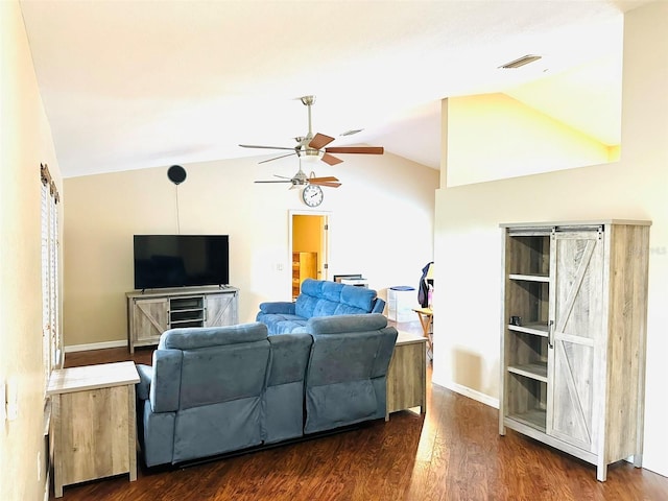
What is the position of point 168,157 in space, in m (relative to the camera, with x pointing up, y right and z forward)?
(1.21, -2.14, 6.07)

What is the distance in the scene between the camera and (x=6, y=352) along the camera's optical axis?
1395 millimetres

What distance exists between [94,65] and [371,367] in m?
2.85

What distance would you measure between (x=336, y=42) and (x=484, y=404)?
3.56 metres

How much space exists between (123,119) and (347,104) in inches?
79.1

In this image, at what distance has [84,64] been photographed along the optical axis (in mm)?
2195

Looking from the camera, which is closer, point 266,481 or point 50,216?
point 266,481

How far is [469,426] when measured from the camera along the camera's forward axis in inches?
158

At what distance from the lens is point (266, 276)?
796 cm

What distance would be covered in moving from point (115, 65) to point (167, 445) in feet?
7.70

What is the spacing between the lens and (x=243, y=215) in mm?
7707

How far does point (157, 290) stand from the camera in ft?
22.7

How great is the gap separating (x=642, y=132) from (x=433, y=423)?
9.10 ft

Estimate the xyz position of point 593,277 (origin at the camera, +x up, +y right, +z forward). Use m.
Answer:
(-0.18, 1.74, 3.14)

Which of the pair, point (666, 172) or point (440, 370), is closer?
point (666, 172)

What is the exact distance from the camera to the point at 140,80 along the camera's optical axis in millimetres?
2590

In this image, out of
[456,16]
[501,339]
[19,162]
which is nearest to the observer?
[19,162]

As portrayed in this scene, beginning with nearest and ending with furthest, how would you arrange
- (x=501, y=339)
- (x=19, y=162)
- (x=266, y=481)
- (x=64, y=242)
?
(x=19, y=162) → (x=266, y=481) → (x=501, y=339) → (x=64, y=242)

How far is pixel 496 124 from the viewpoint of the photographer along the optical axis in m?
5.22

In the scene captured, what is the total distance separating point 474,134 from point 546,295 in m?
2.05

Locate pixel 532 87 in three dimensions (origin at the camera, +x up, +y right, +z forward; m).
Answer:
(1.68, 2.05, 4.83)

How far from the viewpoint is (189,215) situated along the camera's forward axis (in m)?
7.25

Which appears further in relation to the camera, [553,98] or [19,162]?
[553,98]
